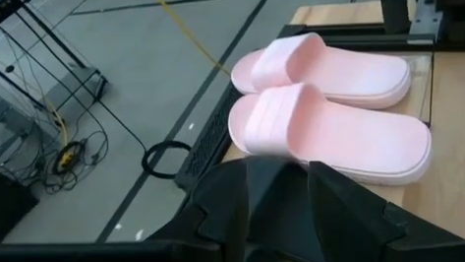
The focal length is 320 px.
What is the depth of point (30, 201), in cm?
215.0
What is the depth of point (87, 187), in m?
2.052
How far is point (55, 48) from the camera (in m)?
3.194
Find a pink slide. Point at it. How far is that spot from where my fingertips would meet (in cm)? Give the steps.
Where the fingertips would meet: pixel (276, 172), depth: about 11.0 cm
Pink slide: pixel (373, 143), depth: about 33.7 cm
Forward = object depth - fingertip depth = 33.7 - 11.0 = 22.7 cm
Right of the fingertips: about 12.3 cm
Down from the fingertips: about 1.0 cm
Distance = sqrt(forward^2 + right^2 + down^2) = sqrt(22.7^2 + 12.3^2 + 1.0^2) = 25.8 cm
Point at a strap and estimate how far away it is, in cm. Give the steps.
Position in the image: (289, 52)
Opposite edges: (252, 69), (316, 54)
Size in pixels = sqrt((316 - 252)^2 + (69 - 54)^2) = 66 px
Physical size: about 9.2 cm
Distance from the camera = focal length * physical size / size in pixels = 320 * 9.2 / 66 = 44.6 cm
